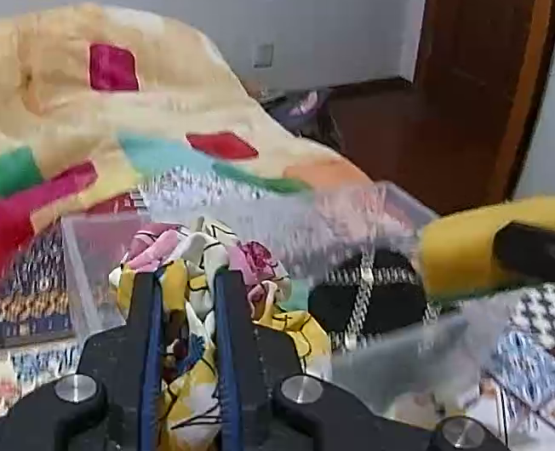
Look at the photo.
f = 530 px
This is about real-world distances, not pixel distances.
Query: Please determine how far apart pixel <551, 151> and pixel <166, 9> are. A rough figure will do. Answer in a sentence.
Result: The direct distance between pixel <551, 151> and pixel <166, 9> works out to 131 cm.
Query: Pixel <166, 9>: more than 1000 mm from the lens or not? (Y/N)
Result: Y.
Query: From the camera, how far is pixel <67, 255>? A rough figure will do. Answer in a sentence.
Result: From the viewpoint of this photo, pixel <67, 255> is 28 cm away.
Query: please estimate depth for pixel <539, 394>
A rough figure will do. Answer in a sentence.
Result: The distance from the camera to pixel <539, 394> is 32 cm.
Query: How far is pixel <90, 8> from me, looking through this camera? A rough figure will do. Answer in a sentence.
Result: Pixel <90, 8> lies at roughly 83 cm from the camera.
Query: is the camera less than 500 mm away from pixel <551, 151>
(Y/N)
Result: N.
